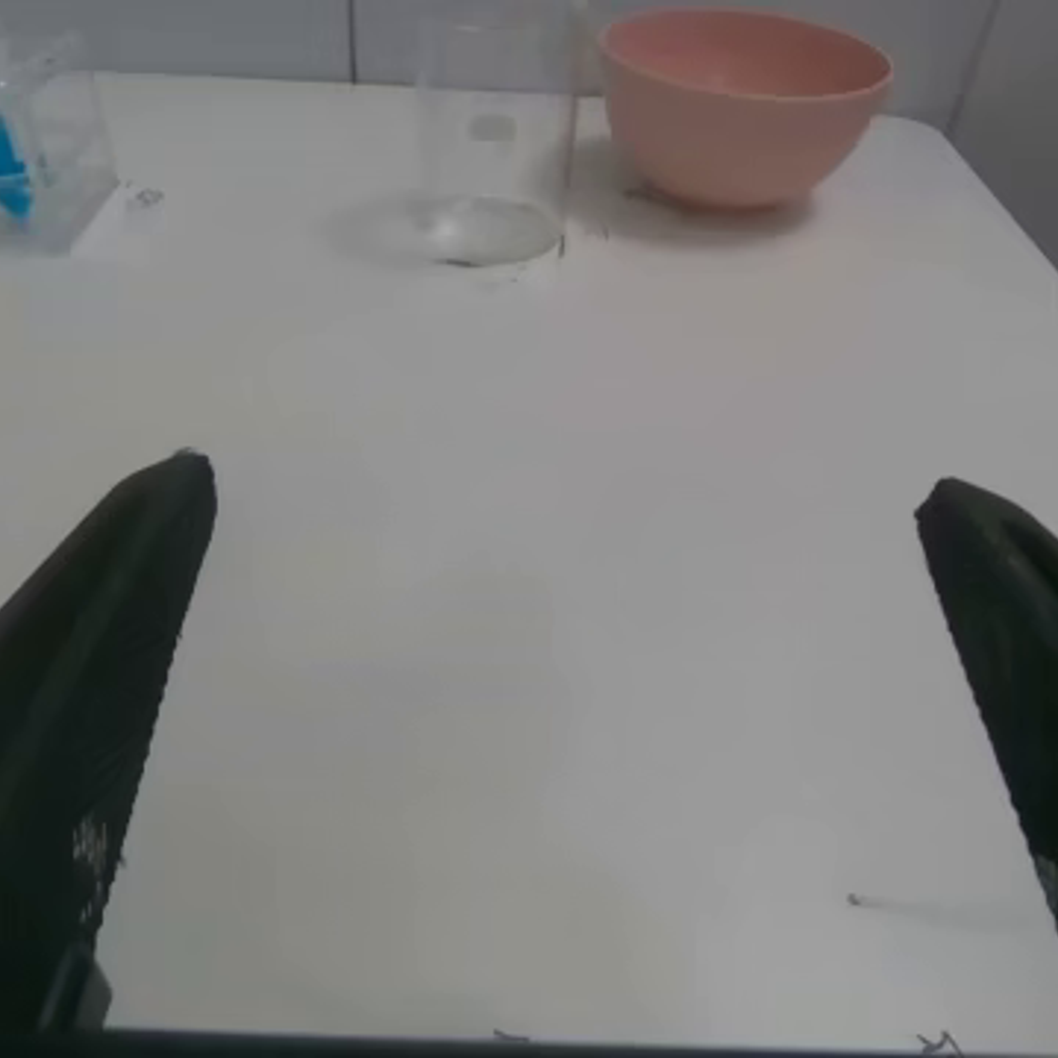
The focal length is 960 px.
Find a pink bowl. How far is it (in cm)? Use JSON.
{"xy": [750, 119], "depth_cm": 43.3}
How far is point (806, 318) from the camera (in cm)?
42.9
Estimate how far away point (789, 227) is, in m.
0.498
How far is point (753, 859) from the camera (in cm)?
23.4
